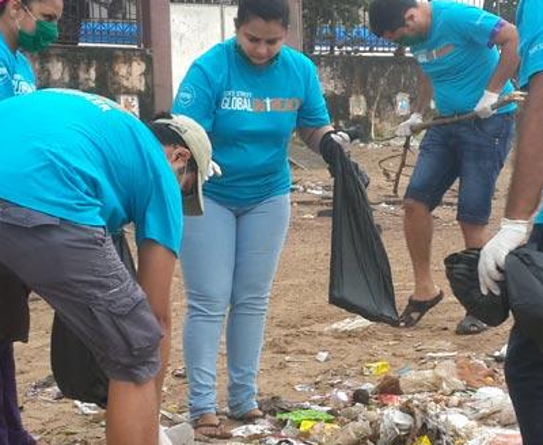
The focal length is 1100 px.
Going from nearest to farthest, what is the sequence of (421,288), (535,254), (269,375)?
(535,254) < (269,375) < (421,288)

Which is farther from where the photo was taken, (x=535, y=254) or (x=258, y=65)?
(x=258, y=65)

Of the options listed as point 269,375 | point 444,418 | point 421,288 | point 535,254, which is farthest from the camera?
point 421,288

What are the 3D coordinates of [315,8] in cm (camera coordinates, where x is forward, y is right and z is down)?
(1911, 76, -369)

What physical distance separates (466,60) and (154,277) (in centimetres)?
364

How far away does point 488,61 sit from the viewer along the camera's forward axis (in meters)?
6.24

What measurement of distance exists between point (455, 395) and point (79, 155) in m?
2.27

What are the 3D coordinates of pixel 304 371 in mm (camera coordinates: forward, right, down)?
(5264, 159, 712)

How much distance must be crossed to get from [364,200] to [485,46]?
78.8 inches

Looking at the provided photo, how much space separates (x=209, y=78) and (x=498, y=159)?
2448mm

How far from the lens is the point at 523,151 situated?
9.21 feet

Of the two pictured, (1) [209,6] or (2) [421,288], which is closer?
(2) [421,288]

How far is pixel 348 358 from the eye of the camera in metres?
5.44

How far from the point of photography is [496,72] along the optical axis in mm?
6066

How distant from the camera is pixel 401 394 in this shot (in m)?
4.62

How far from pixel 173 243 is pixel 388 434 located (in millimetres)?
1390

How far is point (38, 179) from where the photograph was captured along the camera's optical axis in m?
2.82

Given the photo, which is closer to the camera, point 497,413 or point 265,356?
point 497,413

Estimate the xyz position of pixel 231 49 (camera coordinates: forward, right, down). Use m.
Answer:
(4.33, -0.16, -0.68)

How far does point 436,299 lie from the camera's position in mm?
6174

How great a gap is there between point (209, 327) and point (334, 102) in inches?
558

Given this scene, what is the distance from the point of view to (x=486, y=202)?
19.7 feet

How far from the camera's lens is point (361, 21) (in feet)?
63.5
